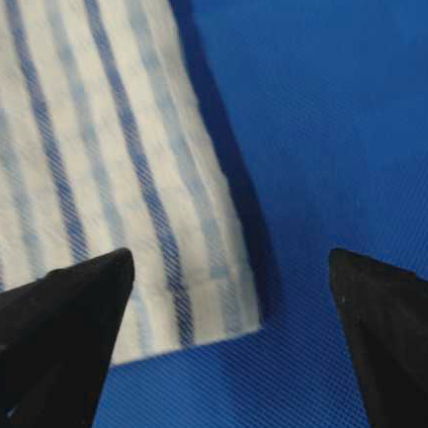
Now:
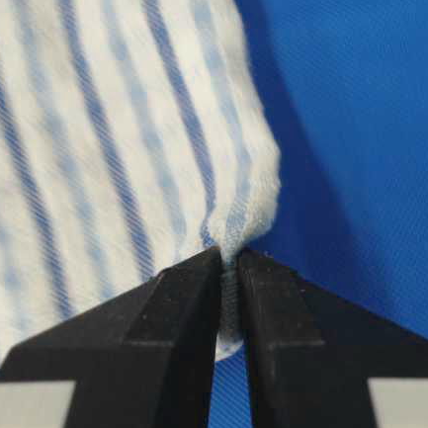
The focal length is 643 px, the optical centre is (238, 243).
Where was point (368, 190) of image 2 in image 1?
[300, 150]
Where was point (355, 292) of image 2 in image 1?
[292, 250]
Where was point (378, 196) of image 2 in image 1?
[310, 155]
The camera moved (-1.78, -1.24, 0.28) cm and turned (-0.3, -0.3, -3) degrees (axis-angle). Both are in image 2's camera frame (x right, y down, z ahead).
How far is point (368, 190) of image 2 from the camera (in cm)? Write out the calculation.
Match in image 1: (300, 150)
Lens distortion: small
Corrected for the turn = (300, 150) rotated by (0.3, 0.3, 3) degrees = (308, 150)
Shift in x = 308 - 368 = -60 px
Pixels from centre = 308 - 238 = 70 px
Depth = (focal length * move right - pixels from centre * move ahead) / shift = (643 * (-1.78) - 70 * 0.28) / (-60) = (-1144.54 - 19.6) / (-60) = -1164.14 / (-60) = 19.4 cm
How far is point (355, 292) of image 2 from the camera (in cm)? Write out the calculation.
Match in image 1: (292, 250)
Lens distortion: small
Corrected for the turn = (292, 250) rotated by (0.3, 0.3, 3) degrees = (295, 250)
Shift in x = 295 - 355 = -60 px
Pixels from centre = 295 - 238 = 57 px
Depth = (focal length * move right - pixels from centre * move ahead) / shift = (643 * (-1.78) - 57 * 0.28) / (-60) = (-1144.54 - 15.96) / (-60) = -1160.5 / (-60) = 19.3 cm
